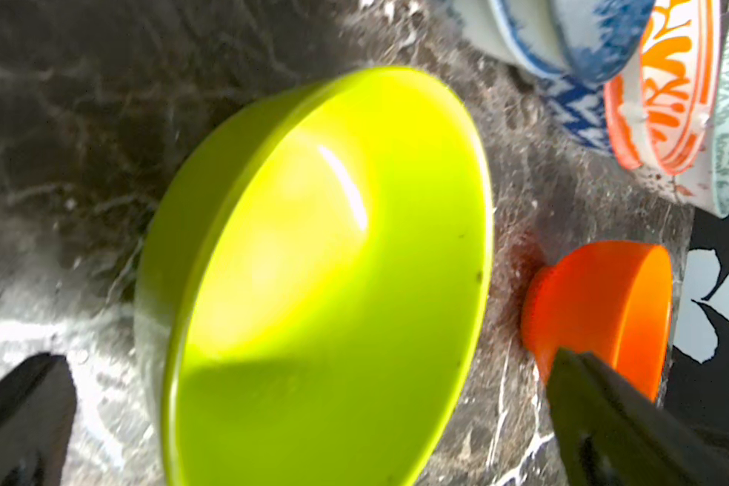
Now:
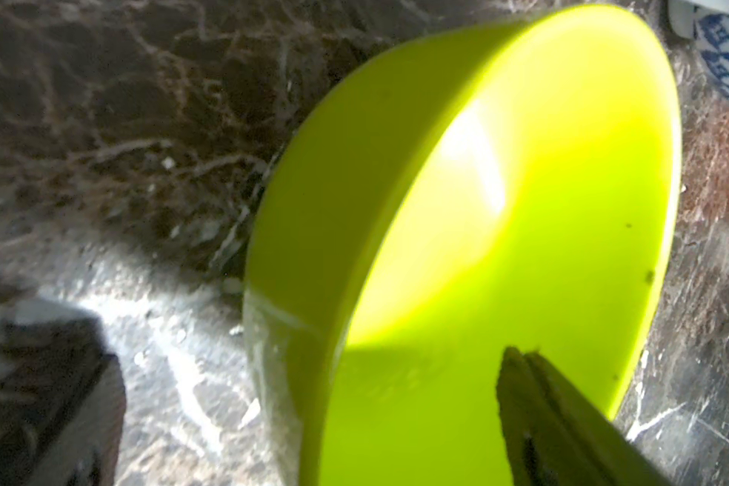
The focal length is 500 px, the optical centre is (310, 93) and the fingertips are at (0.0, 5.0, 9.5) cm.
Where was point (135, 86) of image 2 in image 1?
[41, 141]
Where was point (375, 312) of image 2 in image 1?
[256, 326]
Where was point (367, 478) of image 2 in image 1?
[247, 478]
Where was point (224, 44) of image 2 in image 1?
[118, 105]
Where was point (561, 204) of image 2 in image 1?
[410, 222]
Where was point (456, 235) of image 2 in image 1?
[330, 254]
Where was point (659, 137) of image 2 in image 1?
[470, 163]
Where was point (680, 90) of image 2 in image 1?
[528, 127]
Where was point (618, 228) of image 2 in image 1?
[454, 238]
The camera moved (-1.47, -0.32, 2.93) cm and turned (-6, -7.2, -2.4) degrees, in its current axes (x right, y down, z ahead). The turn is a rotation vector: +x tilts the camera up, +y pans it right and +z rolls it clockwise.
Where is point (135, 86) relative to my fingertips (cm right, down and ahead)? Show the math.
In image 1: (41, 141)
Lens distortion: small
Without the rotation = (41, 141) rotated by (6, 7.2, 2.4) degrees = (117, 78)
Disparity in x = 117 - 135 = -18 px
Pixels from centre = 117 - 310 = -193 px
Depth = (focal length * move right - pixels from centre * move ahead) / disparity = (500 * (-1.47) - (-193) * 2.93) / (-18) = (-735 - (-565.49)) / (-18) = -169.51 / (-18) = 9.4 cm
Right of the camera = (x - centre x) * depth / focal length = (135 - 310) * 9.4 / 500 = -3.3 cm
Down from the camera = (y - centre y) * depth / focal length = (86 - 93) * 9.4 / 500 = -0.1 cm
Offset = (right, down, depth) - fingertips = (-3.3, -0.1, 9.4) - (0.0, 5.0, 9.5) = (-3.3, -5.1, -0.1) cm
Between the fingers? no
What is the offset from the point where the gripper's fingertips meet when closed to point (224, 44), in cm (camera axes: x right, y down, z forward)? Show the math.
In image 1: (118, 105)
Lens distortion: small
Without the rotation = (118, 105) rotated by (6, 7.2, 2.4) degrees = (187, 47)
Disparity in x = 187 - 224 = -37 px
Pixels from centre = 187 - 310 = -123 px
Depth = (focal length * move right - pixels from centre * move ahead) / disparity = (500 * (-1.47) - (-123) * 2.93) / (-37) = (-735 - (-360.39)) / (-37) = -374.61 / (-37) = 10.1 cm
Right of the camera = (x - centre x) * depth / focal length = (224 - 310) * 10.1 / 500 = -1.7 cm
Down from the camera = (y - centre y) * depth / focal length = (44 - 93) * 10.1 / 500 = -1.0 cm
Offset = (right, down, depth) - fingertips = (-1.7, -1.0, 10.1) - (0.0, 5.0, 9.5) = (-1.7, -6.0, 0.6) cm
Between the fingers? no
